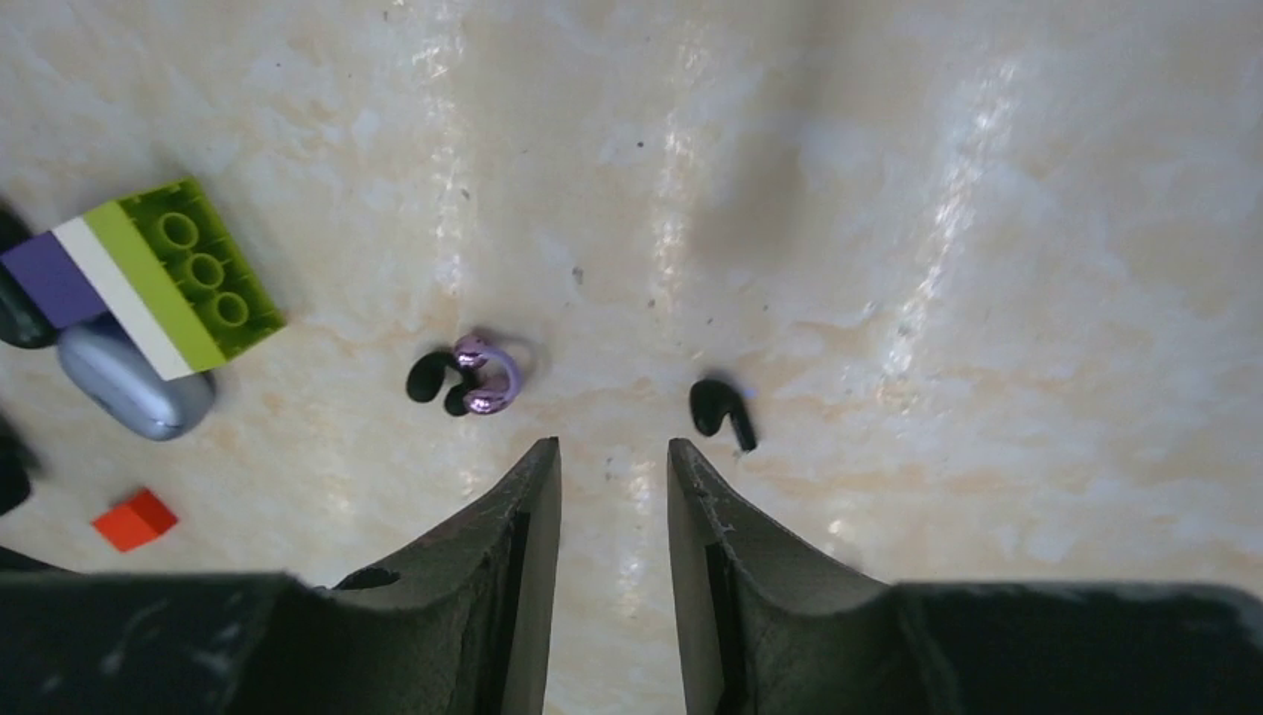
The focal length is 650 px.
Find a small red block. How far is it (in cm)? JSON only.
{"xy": [136, 519], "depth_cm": 35.0}
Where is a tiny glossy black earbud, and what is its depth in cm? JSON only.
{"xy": [721, 411], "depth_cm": 21.0}
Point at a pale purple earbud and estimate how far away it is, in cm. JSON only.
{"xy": [486, 373], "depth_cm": 23.4}
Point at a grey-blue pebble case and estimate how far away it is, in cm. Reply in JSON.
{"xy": [131, 389], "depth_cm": 26.8}
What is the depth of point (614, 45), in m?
0.17
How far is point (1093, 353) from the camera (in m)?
0.18
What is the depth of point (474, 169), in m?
0.20
